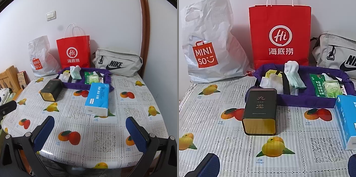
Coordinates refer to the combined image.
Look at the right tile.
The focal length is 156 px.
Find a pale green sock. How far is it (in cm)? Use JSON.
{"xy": [294, 77], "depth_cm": 49.8}
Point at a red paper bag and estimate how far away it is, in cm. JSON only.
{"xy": [280, 36], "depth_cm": 53.6}
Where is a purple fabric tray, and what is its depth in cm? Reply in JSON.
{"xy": [304, 102], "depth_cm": 46.0}
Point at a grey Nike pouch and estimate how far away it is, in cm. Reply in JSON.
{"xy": [352, 56], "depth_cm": 56.7}
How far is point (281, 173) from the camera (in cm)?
31.1
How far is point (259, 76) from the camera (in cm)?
52.3
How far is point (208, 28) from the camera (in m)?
0.415
